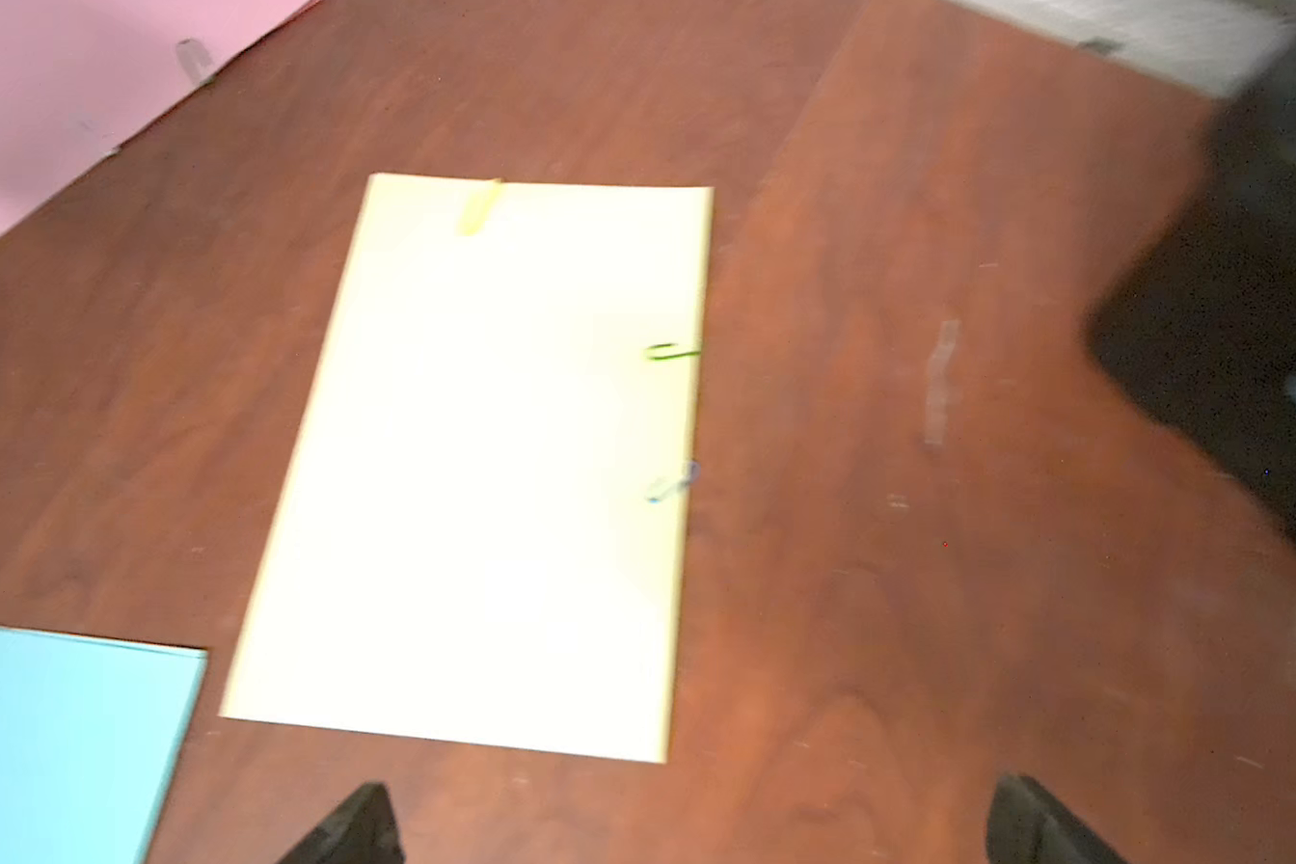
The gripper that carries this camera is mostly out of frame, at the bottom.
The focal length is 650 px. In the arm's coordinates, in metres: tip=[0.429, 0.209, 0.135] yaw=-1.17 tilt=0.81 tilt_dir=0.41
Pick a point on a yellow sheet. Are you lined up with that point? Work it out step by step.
Yellow sheet: at (465, 602)
Where the gripper would land if lowered straight down: (702, 756)
Error right in the picture: about -0.084 m
Error up in the picture: about 0.046 m
Picture right, in the arm's axes = (cos(yaw), sin(yaw)) = (cos(-1.17), sin(-1.17)) = (0.390, -0.921)
Picture up, in the arm's axes = (-sin(yaw), cos(yaw)) = (0.921, 0.390)
Move = error right * picture right + error up * picture up = -0.084 * (0.390, -0.921) + 0.046 * (0.921, 0.390) = (0.010, 0.095) m
New position = tip + move = (0.429, 0.209) + (0.010, 0.095) = (0.439, 0.304) m
Length of the move = sqrt(0.010^2 + 0.095^2) = 0.096 m
Lined up (within 0.02 m)? 0.096 >= 0.02, so no
